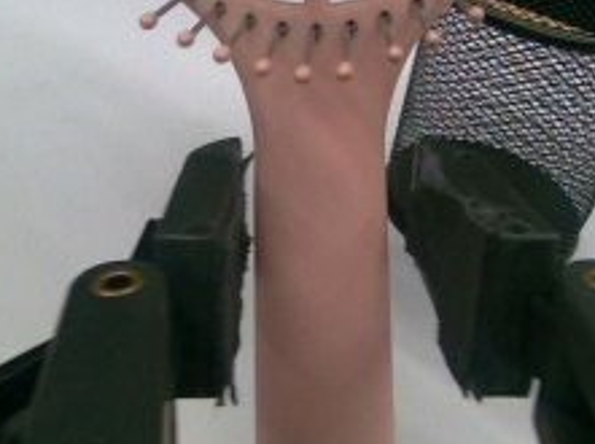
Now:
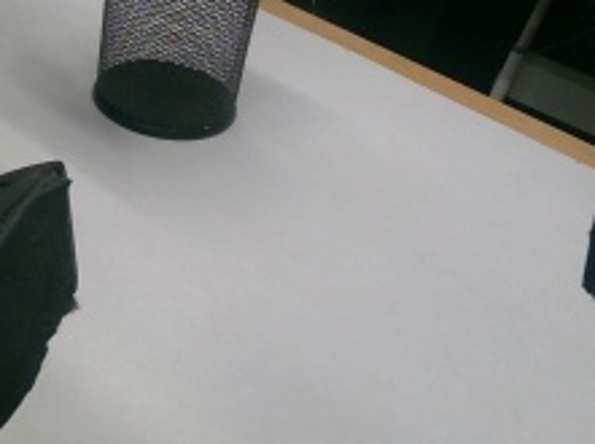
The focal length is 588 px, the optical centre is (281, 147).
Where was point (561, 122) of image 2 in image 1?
out of view
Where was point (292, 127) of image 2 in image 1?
out of view
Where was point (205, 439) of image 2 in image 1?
out of view
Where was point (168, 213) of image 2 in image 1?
hidden
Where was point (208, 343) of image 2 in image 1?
out of view
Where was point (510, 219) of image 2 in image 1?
out of view
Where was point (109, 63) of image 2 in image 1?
[419, 169]
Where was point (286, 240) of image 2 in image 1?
out of view
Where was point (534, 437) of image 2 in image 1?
out of view
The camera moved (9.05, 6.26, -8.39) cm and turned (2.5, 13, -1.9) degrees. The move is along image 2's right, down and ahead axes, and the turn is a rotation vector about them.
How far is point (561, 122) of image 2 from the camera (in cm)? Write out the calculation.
In image 1: out of view, so can't triangulate
Depth: about 172.7 cm
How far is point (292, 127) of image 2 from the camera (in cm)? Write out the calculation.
In image 1: out of view, so can't triangulate
Depth: about 35.9 cm
